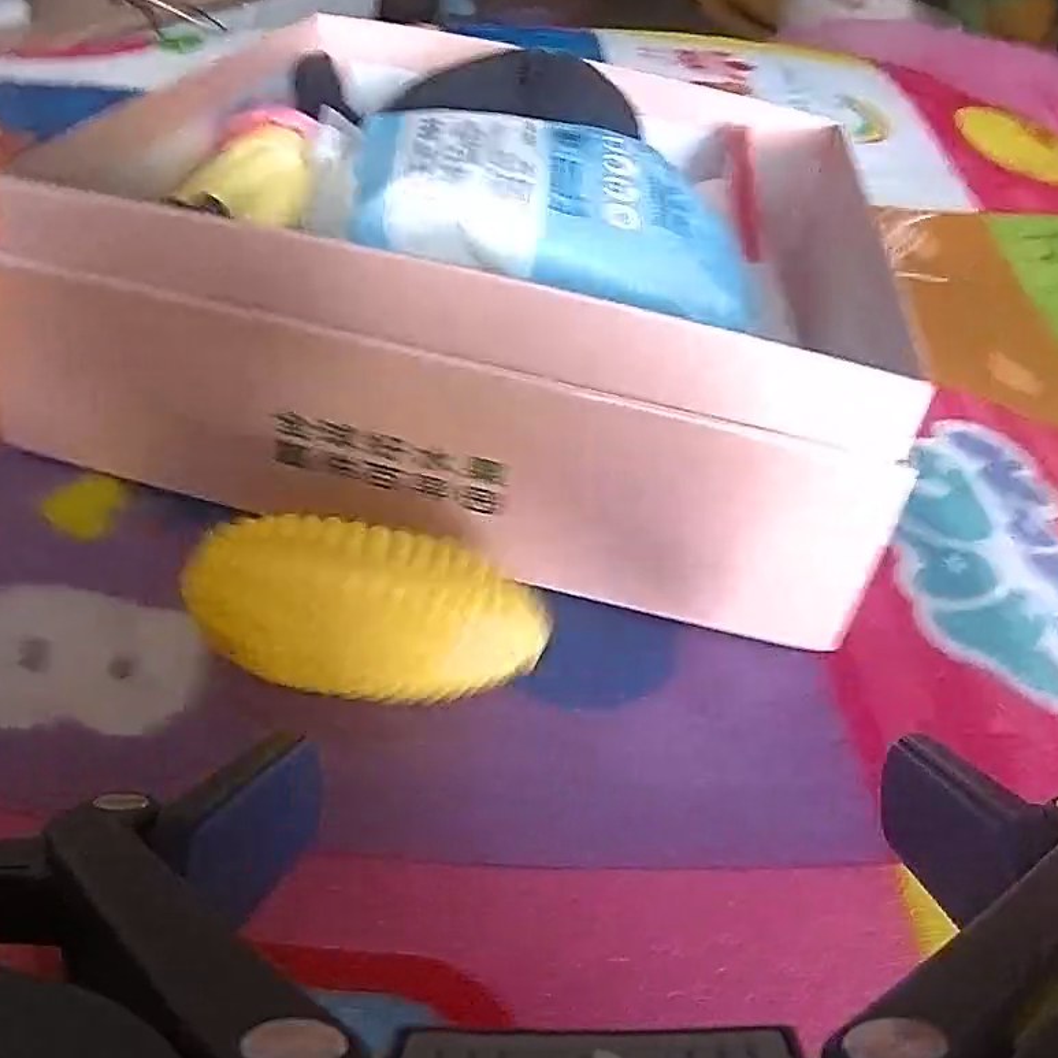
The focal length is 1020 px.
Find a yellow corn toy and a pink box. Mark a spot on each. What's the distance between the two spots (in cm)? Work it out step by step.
Yellow corn toy: at (363, 609), depth ≈ 17.5 cm
Pink box: at (445, 418), depth ≈ 19.5 cm
Difference in the image plane ≈ 3.7 cm
Depth difference = 19.5 − 17.5 = 2.0 cm
Straight-line distance = √(difference in the image plane² + depth difference²) = √(3.7² + 2.0²) = 4.2 cm
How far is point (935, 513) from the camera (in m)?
0.275
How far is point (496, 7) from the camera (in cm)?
290.5
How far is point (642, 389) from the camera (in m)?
0.188
